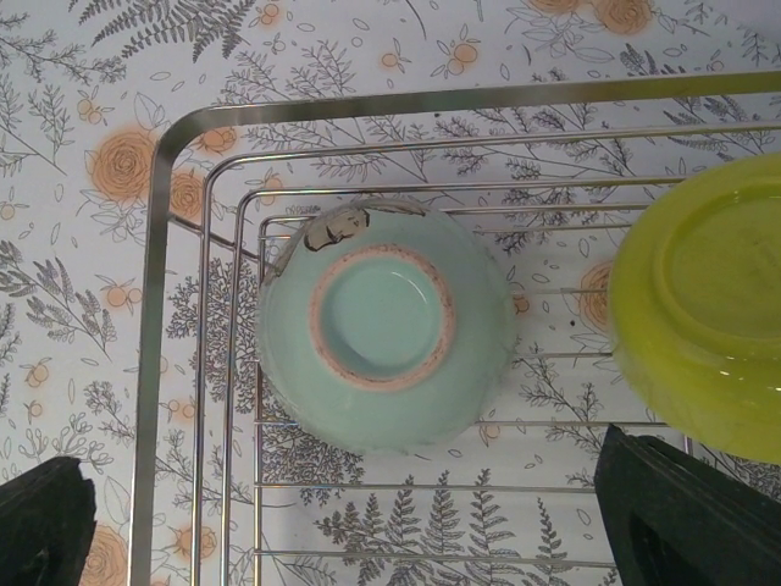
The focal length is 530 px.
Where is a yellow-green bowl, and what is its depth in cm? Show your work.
Location: (730, 265)
Opposite edges: (727, 165), (727, 452)
Size in pixels = 452 − 165 = 287 px
Real size ≈ 10.1 cm
Distance from the camera = focal length × real size ÷ size in pixels = 530 × 10.1 ÷ 287 = 18.7 cm
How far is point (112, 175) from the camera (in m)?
0.305
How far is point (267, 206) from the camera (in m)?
0.292
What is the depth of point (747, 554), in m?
0.062
